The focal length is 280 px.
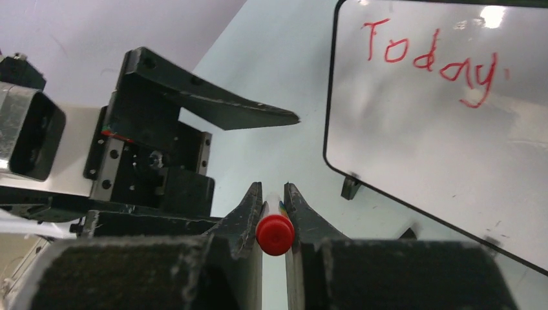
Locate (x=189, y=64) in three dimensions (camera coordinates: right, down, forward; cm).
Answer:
(-22.3, -23.4, 71.1)

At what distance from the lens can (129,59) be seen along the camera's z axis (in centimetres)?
17.9

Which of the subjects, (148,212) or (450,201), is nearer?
(148,212)

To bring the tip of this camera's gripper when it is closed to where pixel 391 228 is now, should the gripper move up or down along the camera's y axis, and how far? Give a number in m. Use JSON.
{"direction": "down", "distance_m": 0.071}

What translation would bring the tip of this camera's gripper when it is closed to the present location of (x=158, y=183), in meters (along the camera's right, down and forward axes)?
(-0.087, 0.003, 0.056)

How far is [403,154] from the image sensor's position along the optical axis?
291 mm

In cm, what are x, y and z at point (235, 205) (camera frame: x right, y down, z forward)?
(-6.8, 8.1, 46.0)

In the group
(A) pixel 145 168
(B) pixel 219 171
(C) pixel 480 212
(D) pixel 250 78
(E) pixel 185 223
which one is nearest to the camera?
(E) pixel 185 223

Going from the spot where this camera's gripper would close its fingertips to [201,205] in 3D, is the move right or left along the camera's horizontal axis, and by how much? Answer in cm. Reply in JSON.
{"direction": "left", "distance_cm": 6.1}

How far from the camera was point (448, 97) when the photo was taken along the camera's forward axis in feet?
0.780

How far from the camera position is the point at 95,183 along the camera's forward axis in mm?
169

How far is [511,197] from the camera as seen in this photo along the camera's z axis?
0.774 ft

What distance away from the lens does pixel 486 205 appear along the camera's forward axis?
0.254 m

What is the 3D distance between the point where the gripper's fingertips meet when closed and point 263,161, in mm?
316

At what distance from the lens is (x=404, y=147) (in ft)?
0.941

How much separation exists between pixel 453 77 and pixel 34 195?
31.5 centimetres

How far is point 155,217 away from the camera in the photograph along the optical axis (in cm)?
16.8

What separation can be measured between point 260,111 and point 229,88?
15.37 inches

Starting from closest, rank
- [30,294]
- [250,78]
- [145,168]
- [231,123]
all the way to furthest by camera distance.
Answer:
[30,294]
[145,168]
[231,123]
[250,78]

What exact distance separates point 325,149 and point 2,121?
0.308 metres

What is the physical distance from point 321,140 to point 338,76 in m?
0.135

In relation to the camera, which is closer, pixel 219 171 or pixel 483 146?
pixel 483 146

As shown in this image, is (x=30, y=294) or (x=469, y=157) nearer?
(x=30, y=294)

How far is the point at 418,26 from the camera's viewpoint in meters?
0.231

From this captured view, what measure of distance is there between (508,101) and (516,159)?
49 millimetres

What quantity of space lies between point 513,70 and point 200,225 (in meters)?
0.247

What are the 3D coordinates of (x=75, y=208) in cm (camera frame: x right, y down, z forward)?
(-13.4, 3.5, 18.3)
